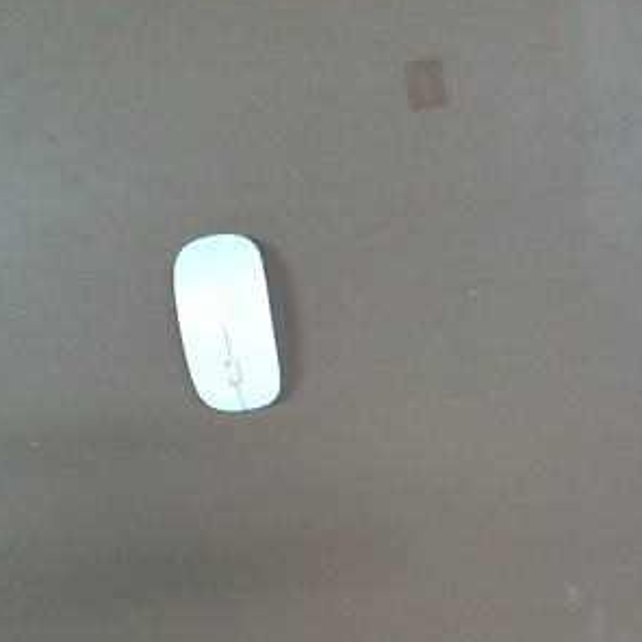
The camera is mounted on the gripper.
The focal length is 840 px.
> Before I go further, how long is the white mouse, in mm?
112 mm
> Edge to edge, how wide is the white mouse, in mm?
58 mm
> What's the depth to the white mouse, in mm?
534 mm
